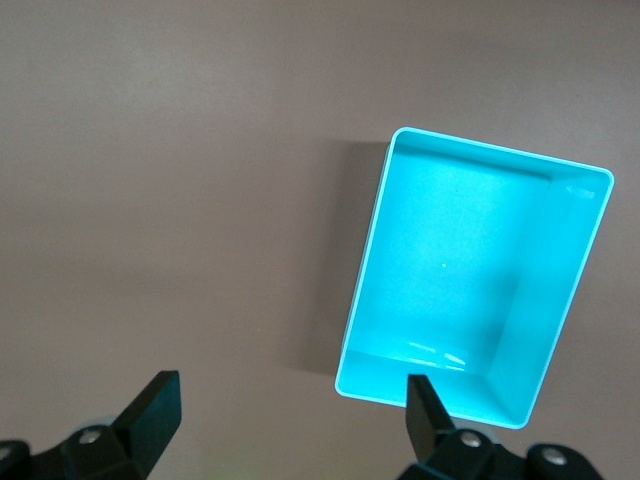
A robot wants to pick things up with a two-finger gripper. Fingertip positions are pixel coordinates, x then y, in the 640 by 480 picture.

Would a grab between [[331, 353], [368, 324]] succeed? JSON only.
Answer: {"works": false, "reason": "slips"}

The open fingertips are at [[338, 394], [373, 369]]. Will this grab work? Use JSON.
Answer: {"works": true}

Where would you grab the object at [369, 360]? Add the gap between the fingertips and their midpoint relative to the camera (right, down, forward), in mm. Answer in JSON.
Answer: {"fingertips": [[379, 404], [406, 376]], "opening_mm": 51, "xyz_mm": [88, 186, 484]}

